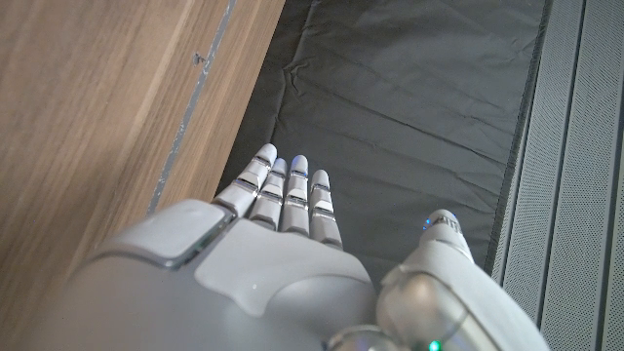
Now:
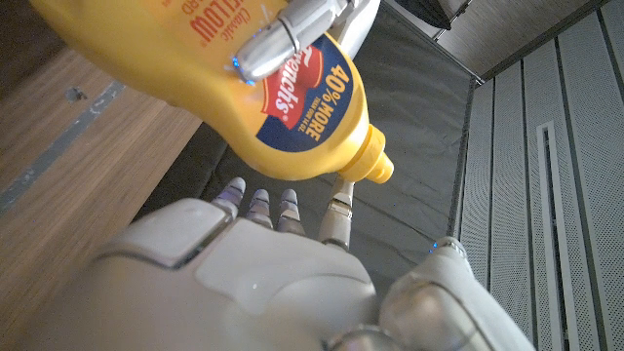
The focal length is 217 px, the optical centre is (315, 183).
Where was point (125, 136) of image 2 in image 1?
[219, 91]
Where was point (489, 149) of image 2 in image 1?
[574, 47]
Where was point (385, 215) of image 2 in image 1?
[441, 140]
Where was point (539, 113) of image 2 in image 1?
out of view
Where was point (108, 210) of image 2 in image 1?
[214, 156]
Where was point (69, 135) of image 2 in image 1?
[196, 94]
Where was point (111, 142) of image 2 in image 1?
[213, 98]
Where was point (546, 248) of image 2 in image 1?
out of view
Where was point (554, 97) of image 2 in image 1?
out of view
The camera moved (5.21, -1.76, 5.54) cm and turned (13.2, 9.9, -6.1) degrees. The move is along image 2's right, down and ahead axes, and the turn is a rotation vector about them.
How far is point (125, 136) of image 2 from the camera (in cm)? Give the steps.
Match in image 1: (219, 91)
Lens distortion: small, but non-square pixels can throw off triangulation
Depth by eye ≈ 29.7 cm
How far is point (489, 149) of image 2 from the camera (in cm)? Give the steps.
Match in image 1: (574, 47)
Lens distortion: small, but non-square pixels can throw off triangulation
Depth by eye ≈ 143.5 cm
